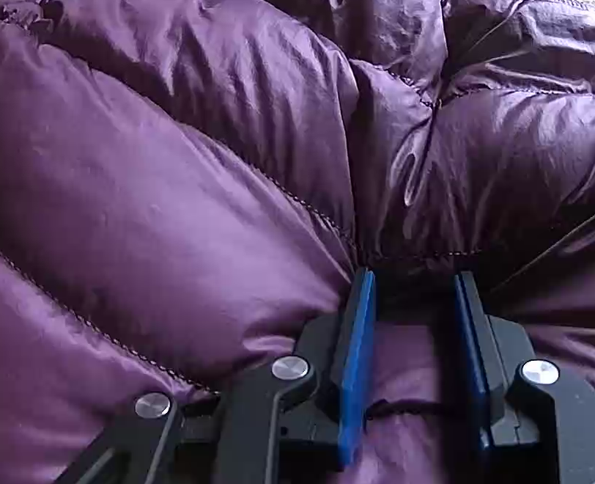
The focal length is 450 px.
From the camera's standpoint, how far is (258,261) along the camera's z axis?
99 mm

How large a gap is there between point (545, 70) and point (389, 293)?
0.097m

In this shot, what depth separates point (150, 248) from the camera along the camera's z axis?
92 millimetres

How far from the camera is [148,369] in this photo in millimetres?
88

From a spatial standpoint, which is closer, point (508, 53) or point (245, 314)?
point (245, 314)

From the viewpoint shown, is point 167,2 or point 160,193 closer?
point 160,193

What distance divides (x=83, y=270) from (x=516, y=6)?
0.179 metres

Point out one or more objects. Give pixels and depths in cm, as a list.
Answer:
- jacket (188, 127): 10.9 cm

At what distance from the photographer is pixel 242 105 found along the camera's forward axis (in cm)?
11.0

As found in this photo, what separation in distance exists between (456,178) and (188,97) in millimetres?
77

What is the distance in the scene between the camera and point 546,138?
11.2 cm

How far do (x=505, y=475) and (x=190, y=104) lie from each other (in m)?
0.106

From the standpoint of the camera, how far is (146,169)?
0.320 feet

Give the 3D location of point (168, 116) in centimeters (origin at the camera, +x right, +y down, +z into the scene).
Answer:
(-3.4, -3.0, 10.8)

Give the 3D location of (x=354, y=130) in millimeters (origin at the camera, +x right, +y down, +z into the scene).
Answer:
(16, -31, 123)

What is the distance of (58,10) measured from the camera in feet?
0.394

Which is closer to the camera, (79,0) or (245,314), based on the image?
(245,314)

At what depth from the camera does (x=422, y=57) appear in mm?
135
